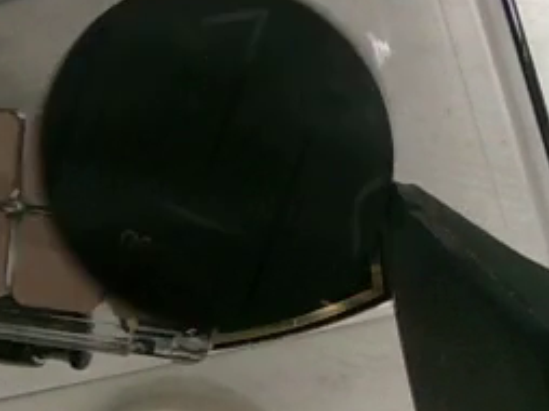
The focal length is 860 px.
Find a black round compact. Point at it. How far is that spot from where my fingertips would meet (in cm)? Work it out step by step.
Where the fingertips would meet: pixel (181, 208), depth ≈ 14.9 cm
Black round compact: pixel (221, 148), depth ≈ 15.9 cm
Forward = object depth - fingertip depth = 15.9 - 14.9 = 1.0 cm
Right of the fingertips ≈ 0.7 cm
Down from the fingertips ≈ -1.0 cm
Distance = sqrt(forward^2 + right^2 + down^2) = sqrt(1.0^2 + 0.7^2 + (-1.0)^2) = 1.6 cm
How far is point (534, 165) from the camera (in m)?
0.275
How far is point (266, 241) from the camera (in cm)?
16.0
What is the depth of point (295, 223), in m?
0.158
